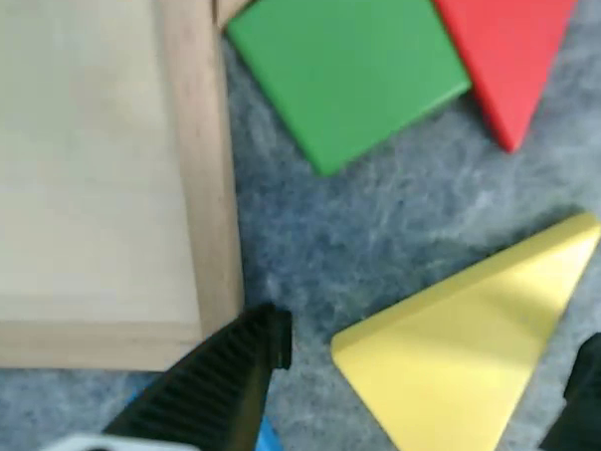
(1) Is the red triangle @ <507, 47> nearer to the camera than the yellow triangle @ <467, 349>, or the other way round?
Solution: The red triangle.
(2) What distance is point <365, 252> from the camera at? No need to be exact.
Solution: 108 millimetres.
(3) What's the depth of the green square @ <353, 61> in this frame? No need to be exact.
Solution: 85 millimetres.
(4) What's the depth to point <198, 170>? No need to be exact.
Solution: 95 millimetres.
(5) Work out how far the red triangle @ <507, 47> is from the green square @ <353, 61>. No need to be exact.
Solution: 29 millimetres.
(6) Tell me the distance from the viewpoint to point <344, 372>. No need to be exact.
Solution: 110 millimetres.
(7) What's the depth to point <229, 99>? No need to be exact.
Solution: 98 millimetres.
(8) Let me know whether point <277, 336> is farther from the camera than 190 millimetres. Return a boolean.
Solution: False
